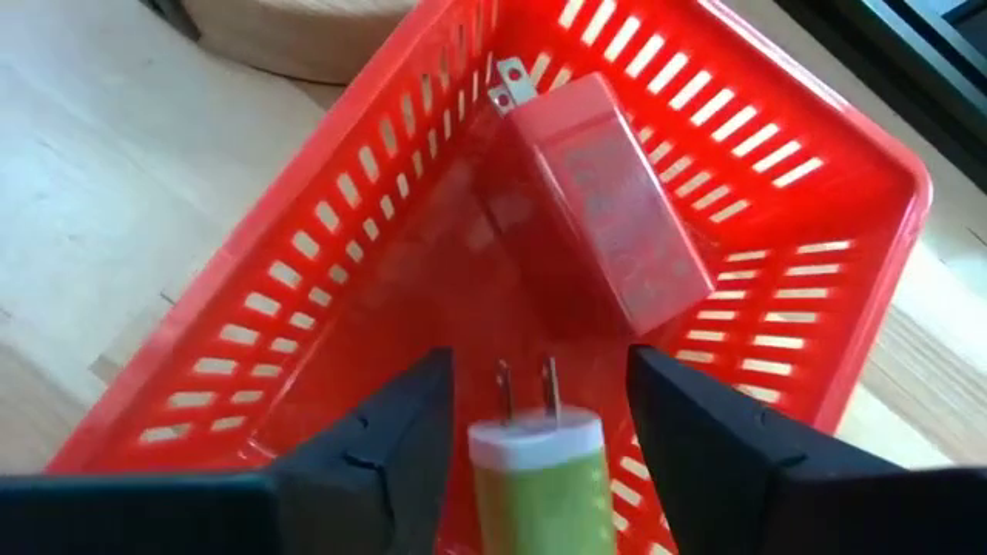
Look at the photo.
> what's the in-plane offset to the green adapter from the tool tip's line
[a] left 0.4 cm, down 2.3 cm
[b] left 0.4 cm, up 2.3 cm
a
